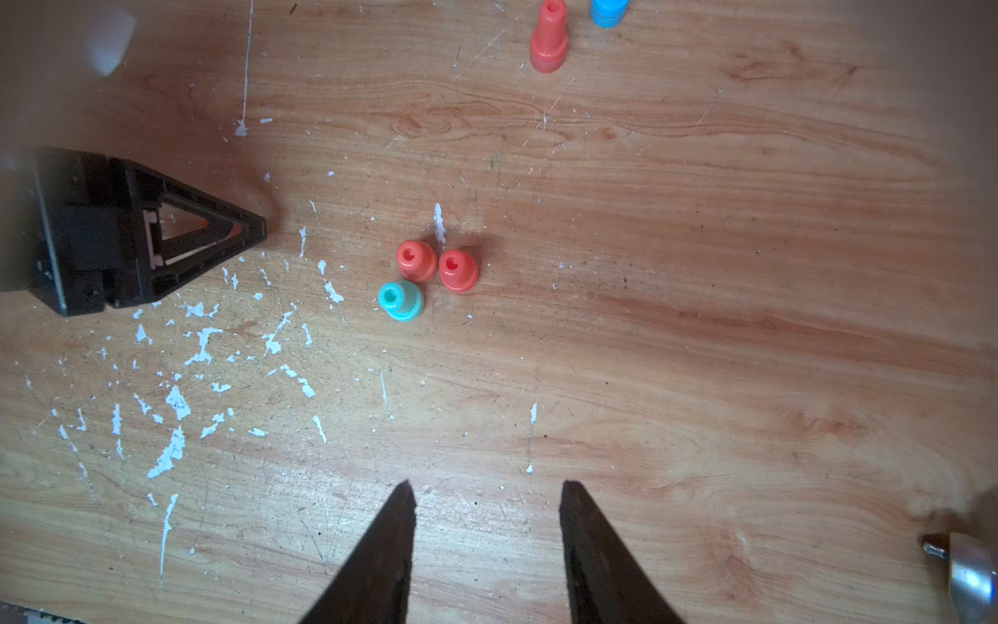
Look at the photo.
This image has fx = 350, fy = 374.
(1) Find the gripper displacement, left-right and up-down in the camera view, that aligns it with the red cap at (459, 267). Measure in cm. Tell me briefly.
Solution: You'd go 2.0 cm to the left and 1.1 cm up.
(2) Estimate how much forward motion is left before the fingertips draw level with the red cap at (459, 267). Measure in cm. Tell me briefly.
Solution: I'd say 13.9 cm.
